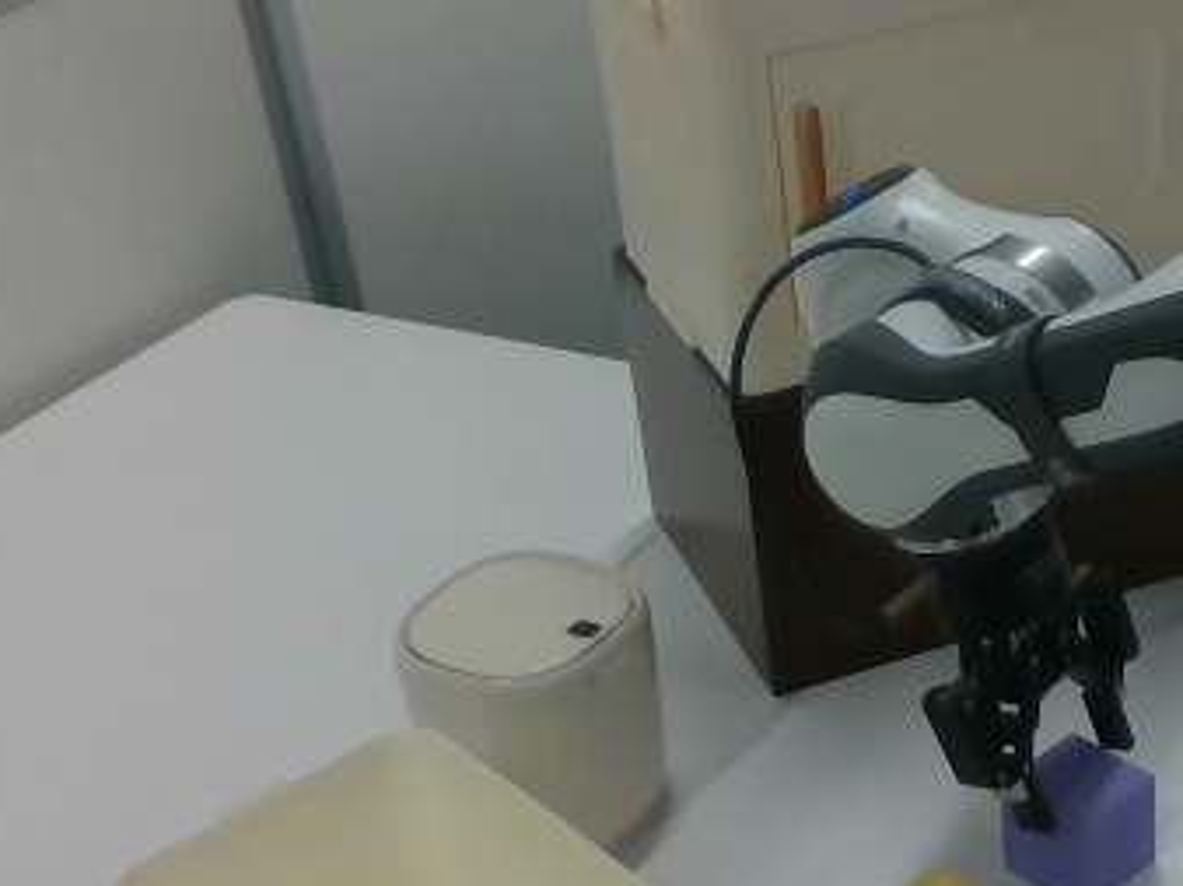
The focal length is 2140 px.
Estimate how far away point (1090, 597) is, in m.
1.144
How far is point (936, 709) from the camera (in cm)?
107.9
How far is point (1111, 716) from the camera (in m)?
1.161
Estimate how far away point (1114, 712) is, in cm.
115.8
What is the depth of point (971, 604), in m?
1.068
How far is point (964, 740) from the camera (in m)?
1.077
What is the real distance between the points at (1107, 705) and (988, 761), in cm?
10.5
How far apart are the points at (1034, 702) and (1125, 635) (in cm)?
8.4
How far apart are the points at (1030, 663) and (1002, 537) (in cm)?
6.8
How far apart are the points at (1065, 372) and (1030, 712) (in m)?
0.313
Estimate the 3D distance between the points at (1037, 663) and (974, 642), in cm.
3.8
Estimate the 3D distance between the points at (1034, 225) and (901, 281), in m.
0.069
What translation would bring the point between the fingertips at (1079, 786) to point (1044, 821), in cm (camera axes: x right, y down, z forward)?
-2.2, 1.5, -3.5
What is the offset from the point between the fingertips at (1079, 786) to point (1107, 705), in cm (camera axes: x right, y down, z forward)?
1.6, -4.3, 0.6
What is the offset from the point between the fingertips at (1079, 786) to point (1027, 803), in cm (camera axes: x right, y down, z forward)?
-3.2, 0.5, -3.9
